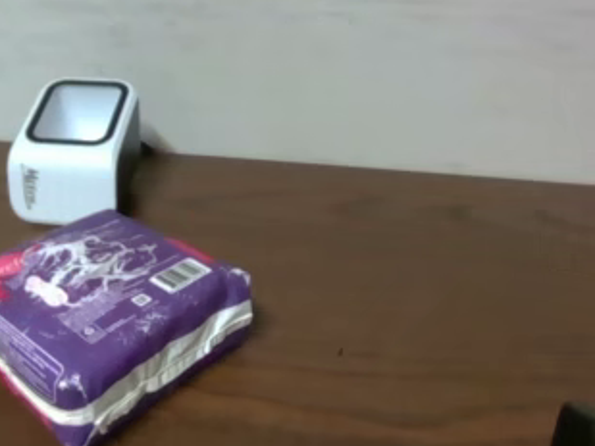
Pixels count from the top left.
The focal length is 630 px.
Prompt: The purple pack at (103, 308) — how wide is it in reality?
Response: 11.8 centimetres

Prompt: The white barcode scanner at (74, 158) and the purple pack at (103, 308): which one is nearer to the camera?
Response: The purple pack

